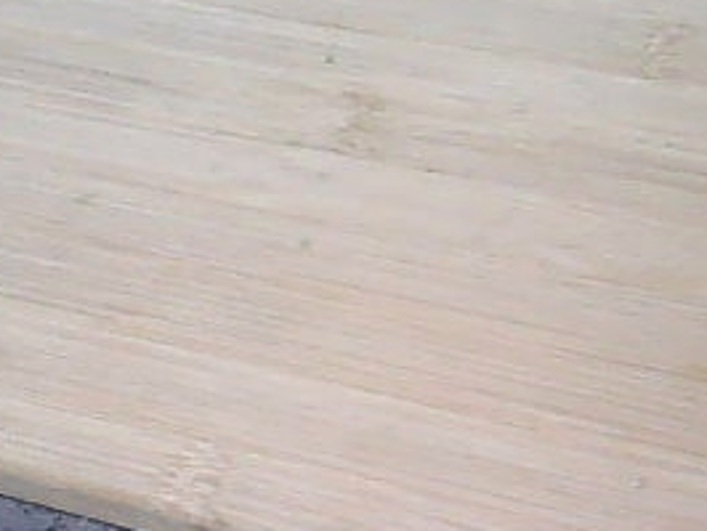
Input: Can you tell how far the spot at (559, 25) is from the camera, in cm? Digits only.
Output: 36.5
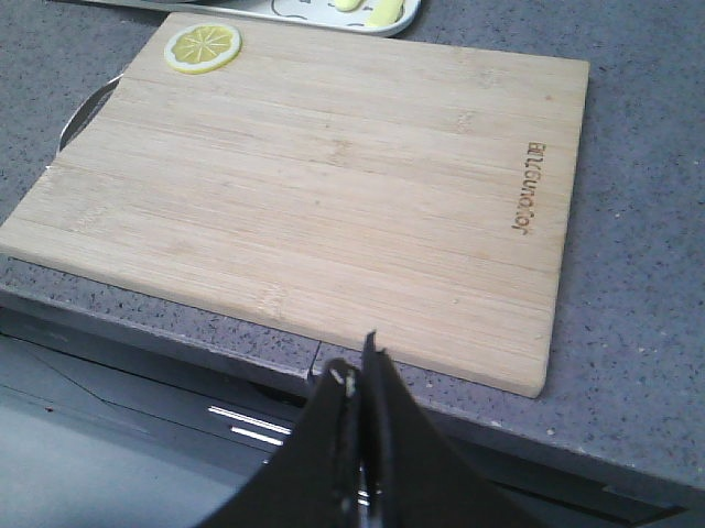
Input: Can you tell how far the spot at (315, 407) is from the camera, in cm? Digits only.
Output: 9.1
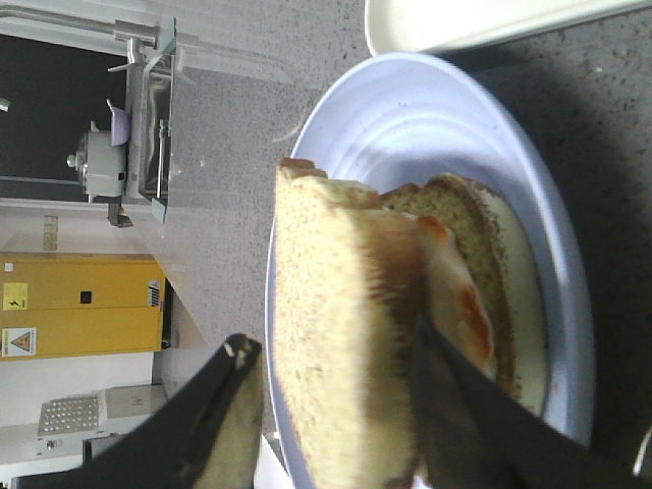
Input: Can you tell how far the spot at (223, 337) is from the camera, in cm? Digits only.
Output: 49.2
